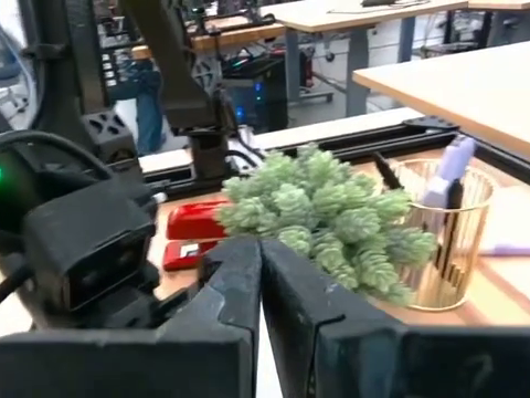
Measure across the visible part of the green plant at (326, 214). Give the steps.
Real span: about 13.0 cm
Edges: (243, 177), (427, 260)
Span in pixels = sqrt((427 - 243)^2 + (260 - 177)^2) = 202 px
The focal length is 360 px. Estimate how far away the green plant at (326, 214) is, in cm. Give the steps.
Distance from the camera = focal length * real span / span in pixels = 360 * 13.0 / 202 = 23.2 cm
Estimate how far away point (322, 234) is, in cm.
21.6
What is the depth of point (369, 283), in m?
0.206
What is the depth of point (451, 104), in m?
0.634
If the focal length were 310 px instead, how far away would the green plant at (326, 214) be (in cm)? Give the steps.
Distance from the camera = focal length * real span / span in pixels = 310 * 13.0 / 202 = 20.0 cm
